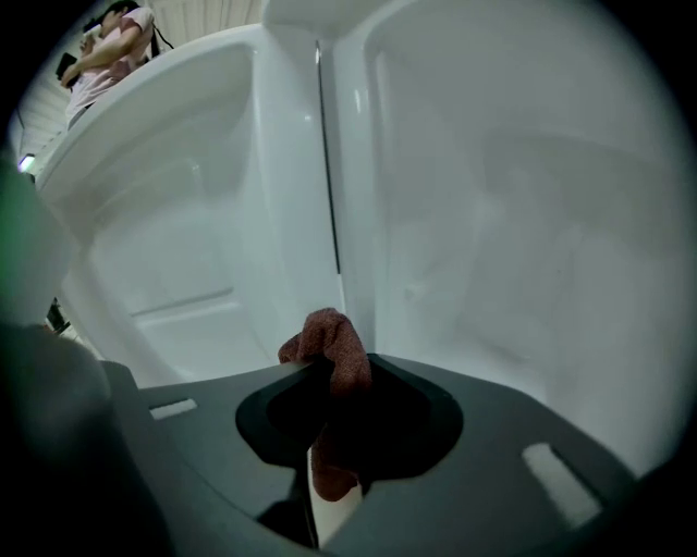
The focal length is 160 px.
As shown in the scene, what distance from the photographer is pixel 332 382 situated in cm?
8.7

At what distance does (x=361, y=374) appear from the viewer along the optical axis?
3.40 inches

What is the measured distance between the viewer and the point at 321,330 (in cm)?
10.0

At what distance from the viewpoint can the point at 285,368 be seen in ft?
0.260

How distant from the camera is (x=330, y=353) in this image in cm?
9.6

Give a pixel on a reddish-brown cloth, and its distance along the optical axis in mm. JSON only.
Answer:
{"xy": [332, 347], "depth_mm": 96}

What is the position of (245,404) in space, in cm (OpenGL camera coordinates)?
(-4.0, -5.0, -4.6)

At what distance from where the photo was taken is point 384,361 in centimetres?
8.7

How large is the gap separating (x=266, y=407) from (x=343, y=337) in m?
0.058

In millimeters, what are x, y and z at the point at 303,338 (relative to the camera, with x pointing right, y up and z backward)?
(-31, -43, -101)

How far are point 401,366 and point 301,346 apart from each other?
0.209 ft

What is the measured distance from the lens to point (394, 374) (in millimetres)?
72

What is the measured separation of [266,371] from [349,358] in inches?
1.83

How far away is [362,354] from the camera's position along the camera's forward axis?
0.094 m
